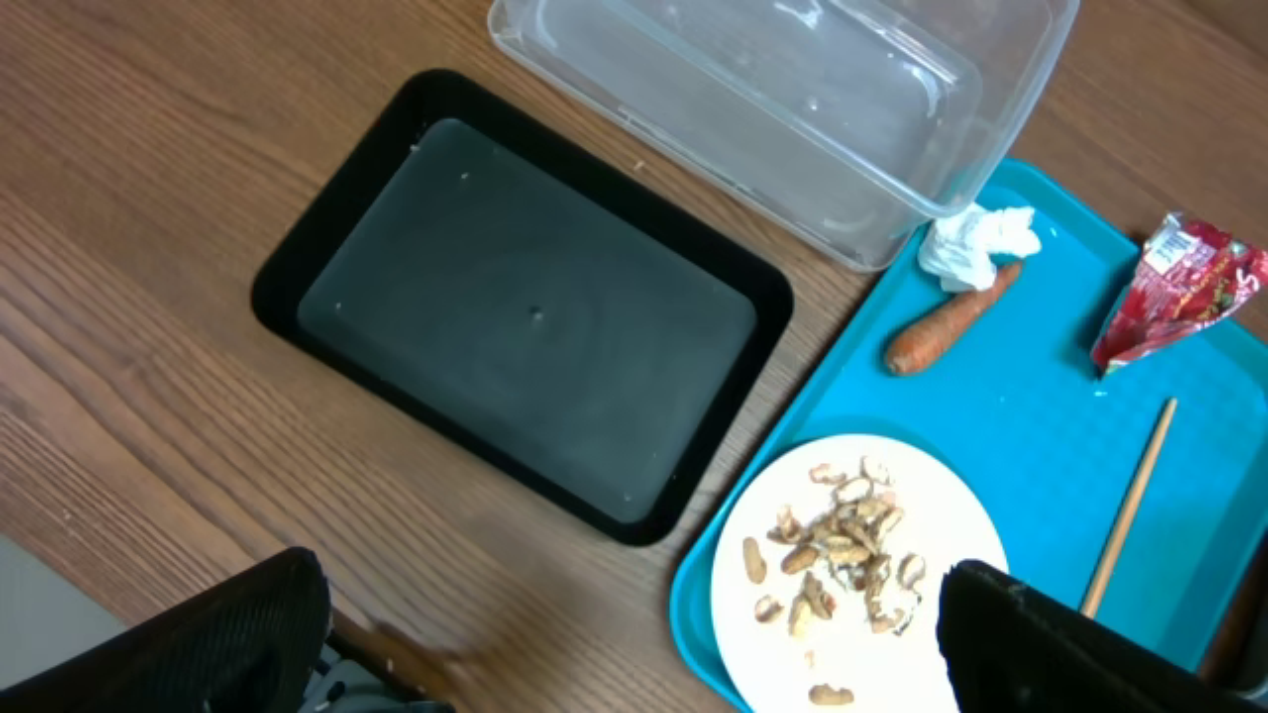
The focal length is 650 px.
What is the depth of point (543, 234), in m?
0.41
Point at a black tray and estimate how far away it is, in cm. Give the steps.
Location: (486, 276)
Edge pixels: (331, 181), (727, 422)
Span in the image = sqrt((727 - 331)**2 + (422 - 181)**2) = 464 px
Actual span ~ 27.5 cm
Depth = focal length * actual span / span in the image = 650 * 27.5 / 464 = 38.5 cm
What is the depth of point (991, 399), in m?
0.43
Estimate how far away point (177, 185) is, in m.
0.39
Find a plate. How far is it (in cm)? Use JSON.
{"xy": [882, 664], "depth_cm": 38.3}
